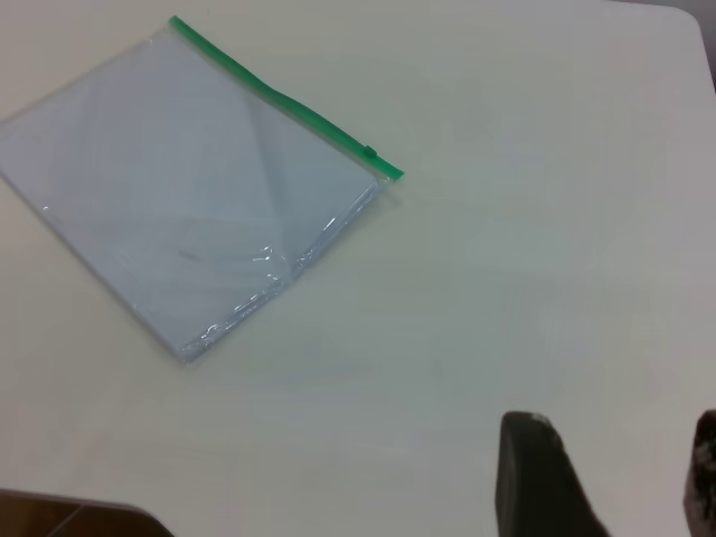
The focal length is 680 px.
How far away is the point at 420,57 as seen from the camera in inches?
26.72

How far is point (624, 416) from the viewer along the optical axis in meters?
0.486

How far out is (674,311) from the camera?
0.530m

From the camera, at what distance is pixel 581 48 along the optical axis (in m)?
0.685

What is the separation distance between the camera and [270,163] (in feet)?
1.982

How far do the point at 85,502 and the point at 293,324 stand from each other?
0.186 metres

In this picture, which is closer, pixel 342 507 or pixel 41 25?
pixel 342 507

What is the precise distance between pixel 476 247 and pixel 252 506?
26.5cm

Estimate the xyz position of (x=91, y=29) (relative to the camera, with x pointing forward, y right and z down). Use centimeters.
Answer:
(69.9, -26.5, -24.9)

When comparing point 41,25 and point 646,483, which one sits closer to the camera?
point 646,483

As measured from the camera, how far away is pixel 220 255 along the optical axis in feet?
1.816

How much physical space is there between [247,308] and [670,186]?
14.81 inches

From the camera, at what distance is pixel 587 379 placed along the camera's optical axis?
1.644 ft

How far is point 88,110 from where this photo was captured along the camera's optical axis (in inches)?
25.10

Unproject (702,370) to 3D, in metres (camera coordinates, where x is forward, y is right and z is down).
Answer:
(0.504, 0.257, 0.071)

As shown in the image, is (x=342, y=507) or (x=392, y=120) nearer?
(x=342, y=507)

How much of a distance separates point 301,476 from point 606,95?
0.452 metres

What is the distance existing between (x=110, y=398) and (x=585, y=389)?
0.344 meters

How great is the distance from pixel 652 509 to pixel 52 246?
1.607ft

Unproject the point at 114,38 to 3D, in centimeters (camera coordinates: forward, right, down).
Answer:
(69.1, -23.9, -23.8)

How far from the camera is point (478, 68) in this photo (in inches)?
26.39
